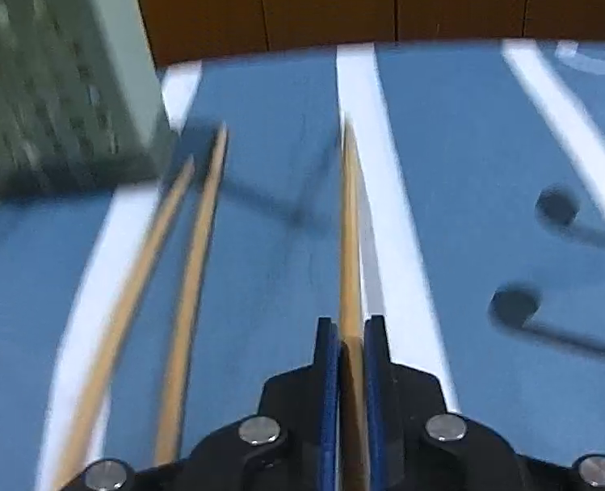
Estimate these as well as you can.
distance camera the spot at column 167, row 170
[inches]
roughly 11.3 in
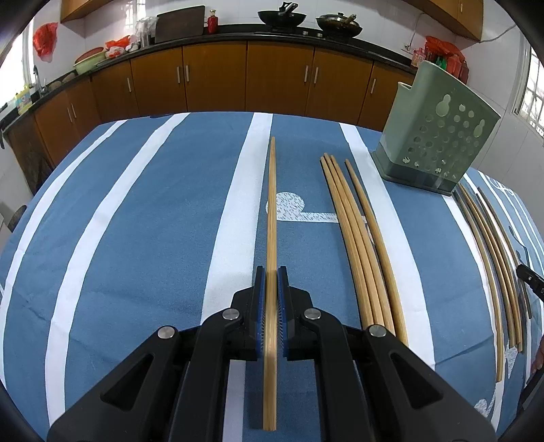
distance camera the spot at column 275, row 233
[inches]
roughly 5.8 in
